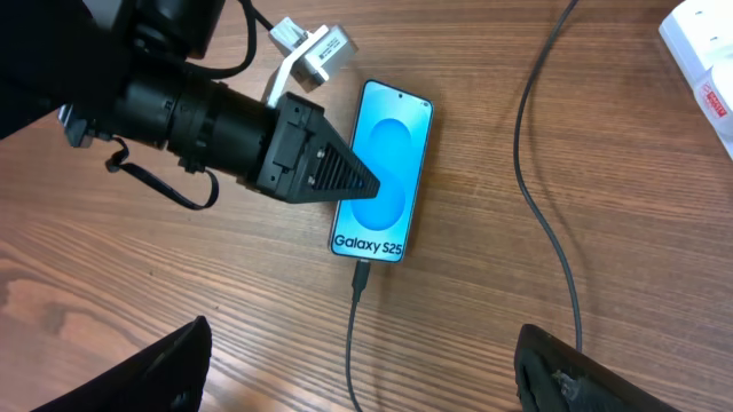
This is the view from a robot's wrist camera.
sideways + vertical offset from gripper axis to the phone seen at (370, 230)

right: 0.5 cm / down: 7.7 cm

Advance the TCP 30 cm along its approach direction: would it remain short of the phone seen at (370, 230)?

no

